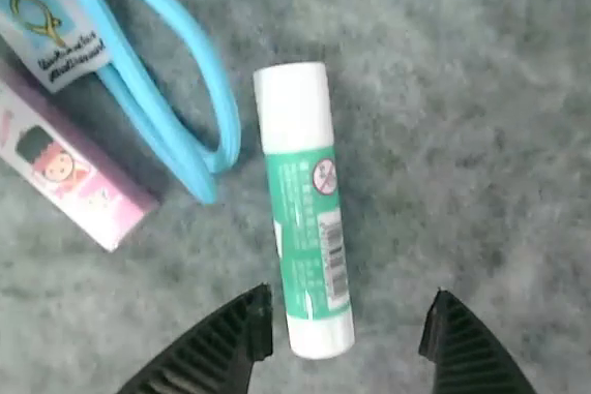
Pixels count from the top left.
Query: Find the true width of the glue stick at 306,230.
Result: 0.020m
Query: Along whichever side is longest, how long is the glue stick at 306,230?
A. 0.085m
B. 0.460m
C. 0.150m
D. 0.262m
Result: A
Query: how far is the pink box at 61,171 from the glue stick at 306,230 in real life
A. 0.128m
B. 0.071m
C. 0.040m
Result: B
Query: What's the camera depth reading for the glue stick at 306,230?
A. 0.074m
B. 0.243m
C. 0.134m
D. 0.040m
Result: C
